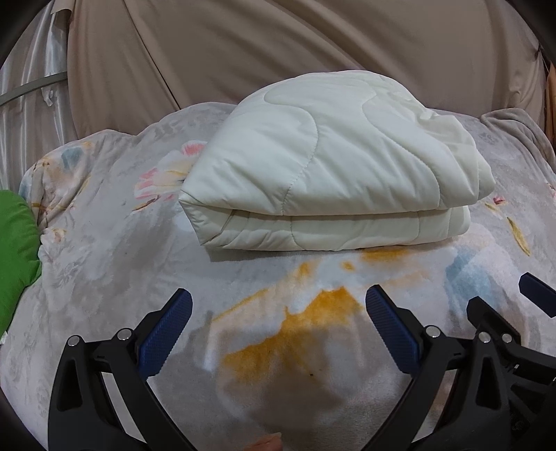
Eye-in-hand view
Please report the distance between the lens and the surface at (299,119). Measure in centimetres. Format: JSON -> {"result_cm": 13.4}
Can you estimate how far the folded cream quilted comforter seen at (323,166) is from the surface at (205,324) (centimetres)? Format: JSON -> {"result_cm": 13.7}
